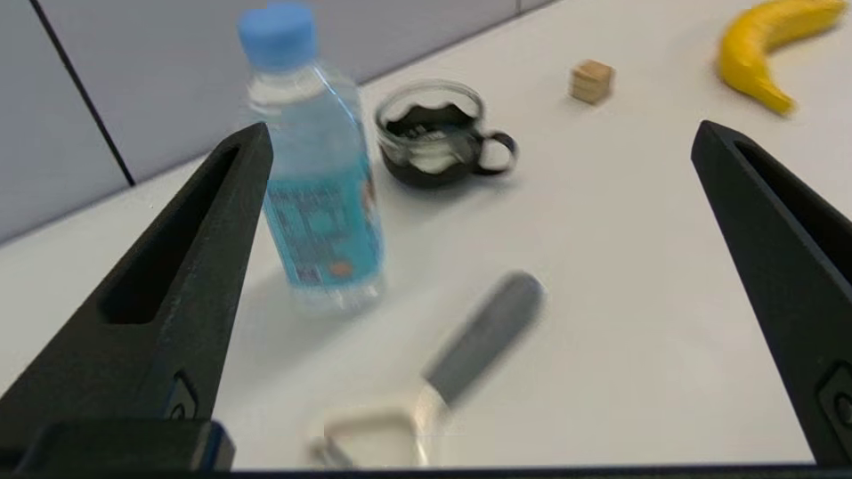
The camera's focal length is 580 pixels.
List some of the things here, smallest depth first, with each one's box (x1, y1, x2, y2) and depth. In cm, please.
1. peeler with gray handle: [312, 272, 543, 468], 27.6 cm
2. plastic water bottle: [239, 3, 384, 313], 28.1 cm
3. black glass cup: [375, 80, 517, 189], 40.9 cm
4. small wooden cube: [570, 60, 614, 104], 47.2 cm

